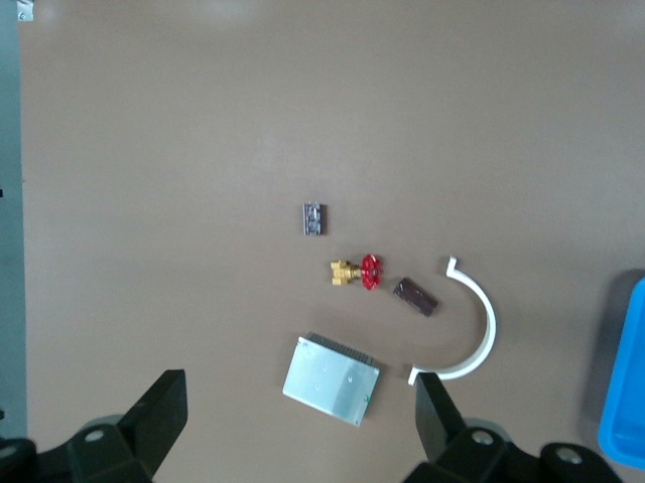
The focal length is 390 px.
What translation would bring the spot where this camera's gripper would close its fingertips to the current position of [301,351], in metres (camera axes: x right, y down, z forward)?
(-0.026, 0.100, 0.432)

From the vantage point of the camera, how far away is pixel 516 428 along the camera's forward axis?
569 millimetres

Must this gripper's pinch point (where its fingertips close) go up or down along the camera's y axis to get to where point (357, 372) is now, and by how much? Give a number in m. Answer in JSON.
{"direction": "down", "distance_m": 0.127}

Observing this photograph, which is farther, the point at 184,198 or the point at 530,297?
the point at 184,198

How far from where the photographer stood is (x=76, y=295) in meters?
0.73

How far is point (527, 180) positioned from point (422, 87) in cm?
19.6

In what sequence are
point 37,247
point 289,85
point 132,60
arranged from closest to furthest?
point 289,85 < point 132,60 < point 37,247

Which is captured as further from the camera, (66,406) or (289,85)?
(66,406)

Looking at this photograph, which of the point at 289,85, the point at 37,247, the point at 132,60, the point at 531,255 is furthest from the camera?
the point at 37,247

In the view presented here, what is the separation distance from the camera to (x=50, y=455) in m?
0.10

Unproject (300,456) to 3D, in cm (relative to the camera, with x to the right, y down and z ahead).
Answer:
(-4.2, 35.7, 65.6)

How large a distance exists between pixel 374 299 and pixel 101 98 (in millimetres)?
587

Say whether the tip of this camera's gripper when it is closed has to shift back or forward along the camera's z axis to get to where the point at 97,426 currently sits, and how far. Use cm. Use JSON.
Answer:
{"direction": "back", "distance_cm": 5.5}

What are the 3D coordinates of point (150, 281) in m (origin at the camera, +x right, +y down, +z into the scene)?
(-0.312, 0.063, 0.693)

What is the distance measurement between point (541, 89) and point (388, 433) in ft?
1.81

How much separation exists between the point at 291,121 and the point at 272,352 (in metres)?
0.38

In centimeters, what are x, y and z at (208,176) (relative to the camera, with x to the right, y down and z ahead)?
(-19.5, -11.5, 64.7)

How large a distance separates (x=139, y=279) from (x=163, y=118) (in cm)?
28.5

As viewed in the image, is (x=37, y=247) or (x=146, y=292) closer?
(x=146, y=292)

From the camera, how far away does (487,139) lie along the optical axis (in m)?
0.54

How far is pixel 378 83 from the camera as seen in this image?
0.57 m

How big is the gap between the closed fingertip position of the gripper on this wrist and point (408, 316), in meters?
0.45

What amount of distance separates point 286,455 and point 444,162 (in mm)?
543

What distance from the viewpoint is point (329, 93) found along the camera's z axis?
58.7 cm

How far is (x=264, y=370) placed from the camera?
2.156ft

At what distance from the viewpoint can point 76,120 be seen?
0.70 metres

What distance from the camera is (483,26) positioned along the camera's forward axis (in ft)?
1.74
